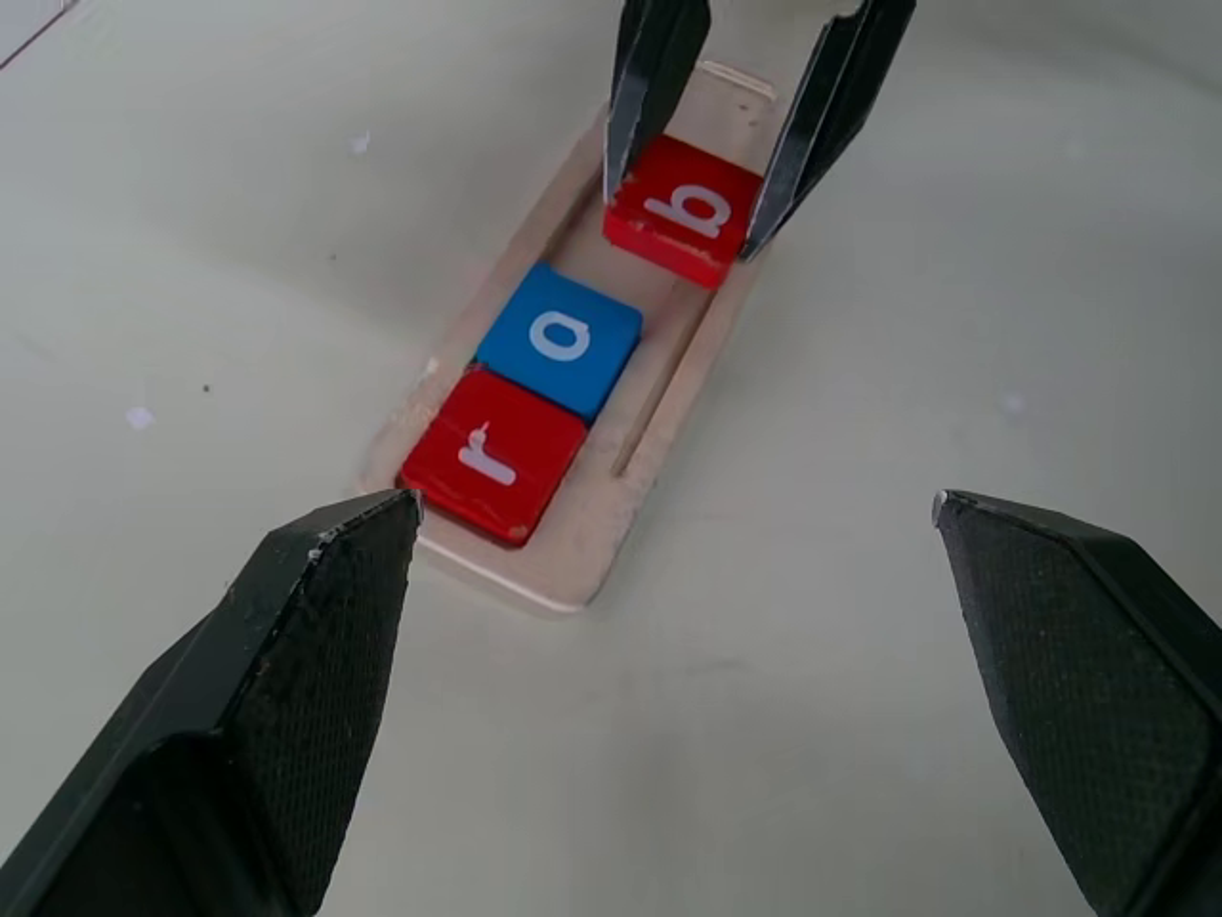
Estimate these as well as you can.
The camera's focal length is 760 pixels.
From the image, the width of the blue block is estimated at 3 centimeters.
